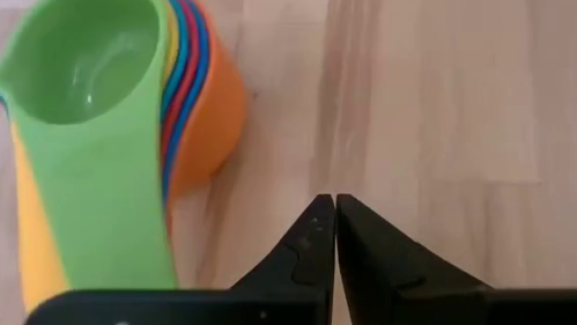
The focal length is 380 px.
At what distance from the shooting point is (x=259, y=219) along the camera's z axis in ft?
0.541

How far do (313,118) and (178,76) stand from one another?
7.0 cm

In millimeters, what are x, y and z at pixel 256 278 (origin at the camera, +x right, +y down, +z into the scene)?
(-5, 19, 62)

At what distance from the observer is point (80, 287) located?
0.105 m

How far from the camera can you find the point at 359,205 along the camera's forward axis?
0.318 ft

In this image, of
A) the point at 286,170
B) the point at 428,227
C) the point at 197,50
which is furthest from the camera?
the point at 286,170

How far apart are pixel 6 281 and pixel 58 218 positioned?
11.2 cm

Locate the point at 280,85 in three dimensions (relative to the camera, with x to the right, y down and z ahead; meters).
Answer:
(-0.004, -0.038, 0.181)

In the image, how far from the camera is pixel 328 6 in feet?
0.616

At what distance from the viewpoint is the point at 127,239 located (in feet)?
0.352

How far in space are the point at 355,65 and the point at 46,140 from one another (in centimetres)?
12.7

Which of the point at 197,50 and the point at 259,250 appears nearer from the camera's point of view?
the point at 197,50

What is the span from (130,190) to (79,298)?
7.9cm

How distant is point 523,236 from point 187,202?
14.0 cm

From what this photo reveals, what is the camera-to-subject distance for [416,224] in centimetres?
14.9

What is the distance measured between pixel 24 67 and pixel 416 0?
0.168 meters

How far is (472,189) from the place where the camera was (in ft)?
0.485

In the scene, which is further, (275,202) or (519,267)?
(275,202)

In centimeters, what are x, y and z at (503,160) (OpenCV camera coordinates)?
(8.7, -0.1, 14.8)

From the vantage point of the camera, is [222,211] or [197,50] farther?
[222,211]

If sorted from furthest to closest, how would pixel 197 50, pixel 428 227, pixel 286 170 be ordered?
pixel 286 170 > pixel 428 227 > pixel 197 50

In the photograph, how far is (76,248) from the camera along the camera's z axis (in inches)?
4.24

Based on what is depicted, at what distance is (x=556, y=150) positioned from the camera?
144 mm
